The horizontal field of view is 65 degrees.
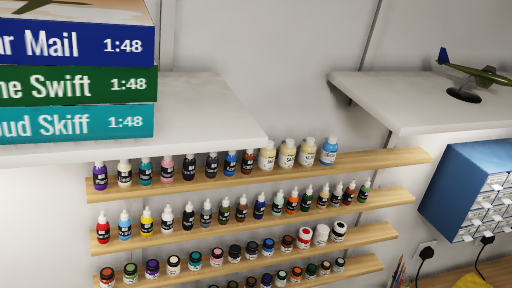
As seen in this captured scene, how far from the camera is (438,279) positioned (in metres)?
1.589

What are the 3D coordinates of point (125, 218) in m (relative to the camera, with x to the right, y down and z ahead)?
(-0.266, 0.152, 0.828)

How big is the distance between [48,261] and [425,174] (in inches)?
41.25

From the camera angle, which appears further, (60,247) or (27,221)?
(60,247)

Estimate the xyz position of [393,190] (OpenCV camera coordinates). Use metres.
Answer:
(0.397, 0.134, 1.172)

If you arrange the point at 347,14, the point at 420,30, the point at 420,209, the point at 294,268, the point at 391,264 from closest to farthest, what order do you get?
the point at 347,14 < the point at 420,30 < the point at 294,268 < the point at 420,209 < the point at 391,264

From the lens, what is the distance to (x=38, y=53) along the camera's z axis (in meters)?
0.439

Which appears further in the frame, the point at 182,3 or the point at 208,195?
the point at 208,195

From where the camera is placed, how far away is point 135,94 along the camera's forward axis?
0.506 metres

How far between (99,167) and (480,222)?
1050mm

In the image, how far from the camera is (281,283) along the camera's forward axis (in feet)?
3.784

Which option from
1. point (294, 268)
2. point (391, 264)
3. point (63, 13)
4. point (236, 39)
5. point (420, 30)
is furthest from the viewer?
point (391, 264)

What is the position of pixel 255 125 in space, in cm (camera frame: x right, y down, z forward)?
(-0.1, -2.8, 61.6)

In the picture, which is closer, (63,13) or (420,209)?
(63,13)

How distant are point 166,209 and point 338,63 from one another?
489mm

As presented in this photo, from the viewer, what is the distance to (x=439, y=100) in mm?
830

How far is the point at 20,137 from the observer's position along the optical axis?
0.480 m

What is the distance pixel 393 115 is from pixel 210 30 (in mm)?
366

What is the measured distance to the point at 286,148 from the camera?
897mm

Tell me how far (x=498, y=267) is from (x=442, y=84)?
3.864 ft

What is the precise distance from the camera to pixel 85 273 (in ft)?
3.098

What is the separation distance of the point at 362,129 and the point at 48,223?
0.753 m

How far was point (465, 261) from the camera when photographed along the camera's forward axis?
168.0 centimetres
